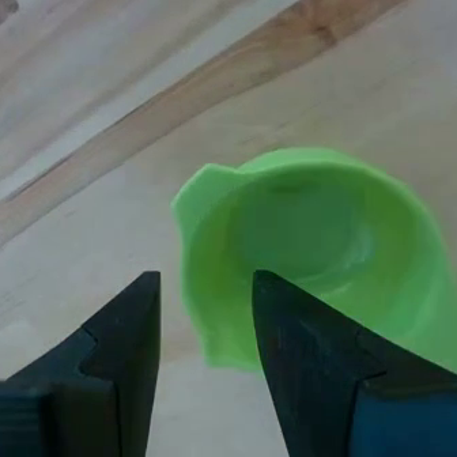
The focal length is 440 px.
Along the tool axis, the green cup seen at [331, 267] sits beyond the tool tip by 0.026 m.
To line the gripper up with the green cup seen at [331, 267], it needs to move 0.039 m right.
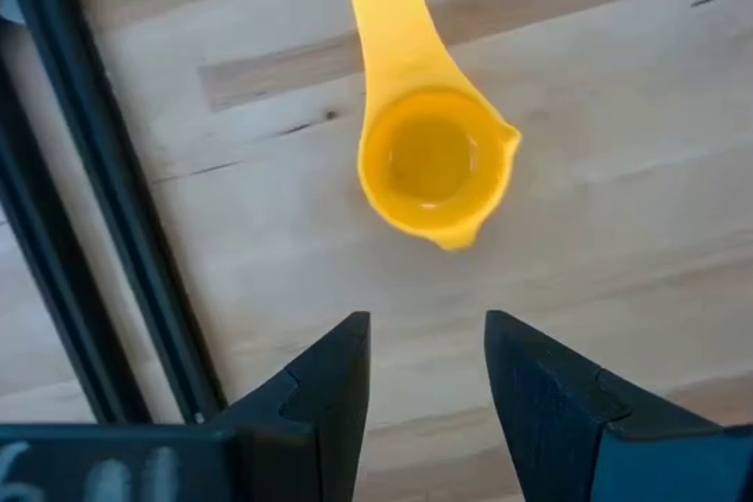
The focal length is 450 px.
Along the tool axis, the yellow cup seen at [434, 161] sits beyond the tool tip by 0.156 m.
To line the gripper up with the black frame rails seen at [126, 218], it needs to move 0.158 m left.
